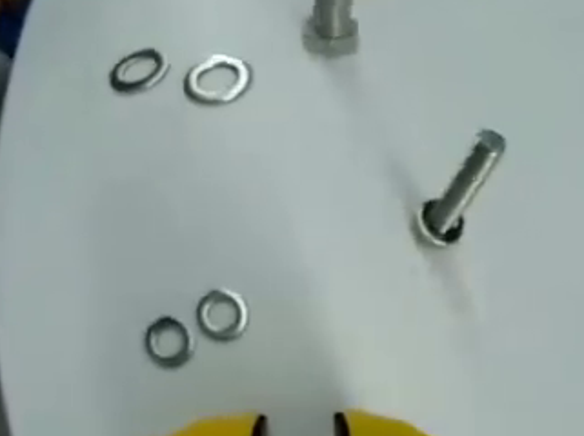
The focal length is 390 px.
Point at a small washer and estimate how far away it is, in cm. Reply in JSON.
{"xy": [221, 297], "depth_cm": 14.2}
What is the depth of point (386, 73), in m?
0.184
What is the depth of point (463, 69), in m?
0.186
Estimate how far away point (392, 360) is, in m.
0.130
